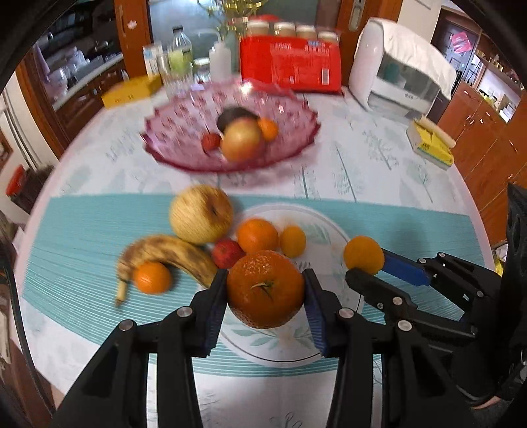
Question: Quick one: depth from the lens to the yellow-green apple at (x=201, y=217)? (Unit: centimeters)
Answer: 19.1

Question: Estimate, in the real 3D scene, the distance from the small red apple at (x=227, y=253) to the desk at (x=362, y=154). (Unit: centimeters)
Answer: 32.1

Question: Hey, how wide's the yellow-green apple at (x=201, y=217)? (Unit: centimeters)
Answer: 7.2

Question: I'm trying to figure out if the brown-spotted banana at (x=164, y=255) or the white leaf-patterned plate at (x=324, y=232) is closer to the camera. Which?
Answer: brown-spotted banana

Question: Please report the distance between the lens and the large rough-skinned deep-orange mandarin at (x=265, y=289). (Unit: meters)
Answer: 0.094

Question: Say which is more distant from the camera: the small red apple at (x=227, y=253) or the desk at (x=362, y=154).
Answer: desk

